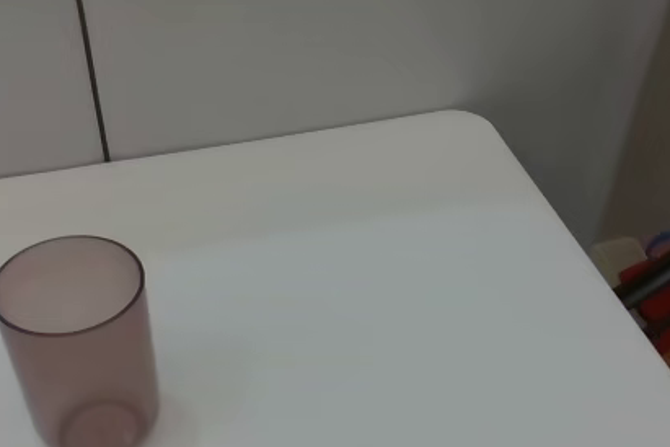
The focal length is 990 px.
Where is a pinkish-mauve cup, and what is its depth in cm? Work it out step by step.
Position in the image: (77, 349)
Opposite edges: (10, 359), (151, 342)
Size in pixels = sqrt((151 - 10)**2 + (359 - 342)**2) = 142 px
Physical size ~ 6.3 cm
Depth = focal length * physical size / size in pixels = 990 * 6.3 / 142 = 43.9 cm
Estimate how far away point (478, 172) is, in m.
0.662
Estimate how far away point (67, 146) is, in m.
0.674
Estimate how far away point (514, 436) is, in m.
0.494
